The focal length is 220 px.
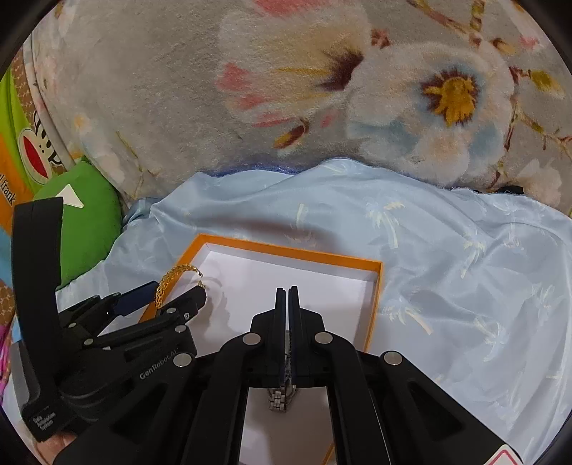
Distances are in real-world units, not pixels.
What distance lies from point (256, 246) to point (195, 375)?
0.545 feet

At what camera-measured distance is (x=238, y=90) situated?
0.675 ft

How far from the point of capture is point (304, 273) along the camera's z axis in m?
0.216

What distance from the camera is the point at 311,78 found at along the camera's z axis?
0.596 feet

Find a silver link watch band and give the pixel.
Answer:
(281,399)

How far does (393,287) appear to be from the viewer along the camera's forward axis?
18.4cm

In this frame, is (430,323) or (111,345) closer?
(111,345)

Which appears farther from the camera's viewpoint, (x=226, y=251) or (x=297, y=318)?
(x=226, y=251)

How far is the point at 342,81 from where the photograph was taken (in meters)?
0.177

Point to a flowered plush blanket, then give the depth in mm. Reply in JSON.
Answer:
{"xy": [179, 89], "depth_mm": 208}

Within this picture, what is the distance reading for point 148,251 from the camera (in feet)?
0.969

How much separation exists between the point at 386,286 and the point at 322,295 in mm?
61

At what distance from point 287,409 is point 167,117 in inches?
14.34

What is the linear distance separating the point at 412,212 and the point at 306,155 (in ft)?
0.483

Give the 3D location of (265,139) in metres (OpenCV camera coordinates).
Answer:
(-0.028, -0.127, 0.259)

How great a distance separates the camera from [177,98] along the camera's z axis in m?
0.219

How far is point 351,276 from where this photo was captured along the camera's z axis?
0.643ft

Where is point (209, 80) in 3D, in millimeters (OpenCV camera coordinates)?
(-90, -185, 196)

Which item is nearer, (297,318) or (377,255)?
(297,318)
